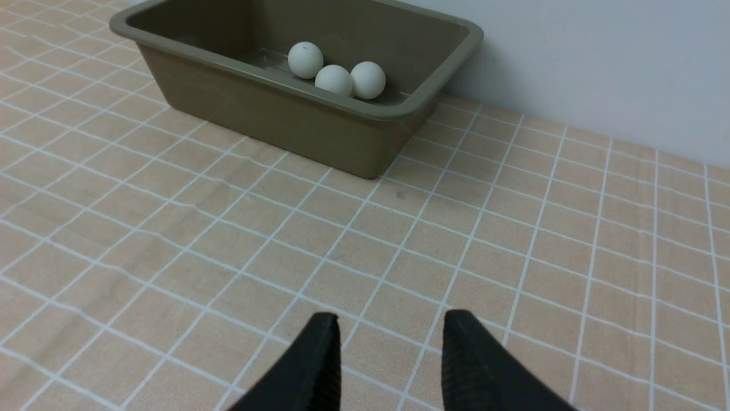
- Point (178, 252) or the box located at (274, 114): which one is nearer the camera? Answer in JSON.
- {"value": "point (178, 252)"}
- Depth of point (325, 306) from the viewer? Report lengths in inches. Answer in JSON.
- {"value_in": 14.5}
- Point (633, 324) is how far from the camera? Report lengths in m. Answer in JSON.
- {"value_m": 0.379}
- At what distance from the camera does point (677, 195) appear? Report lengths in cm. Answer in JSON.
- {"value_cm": 50.5}
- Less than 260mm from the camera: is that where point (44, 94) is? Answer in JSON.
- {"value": false}
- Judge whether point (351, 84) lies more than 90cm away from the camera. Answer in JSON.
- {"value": false}
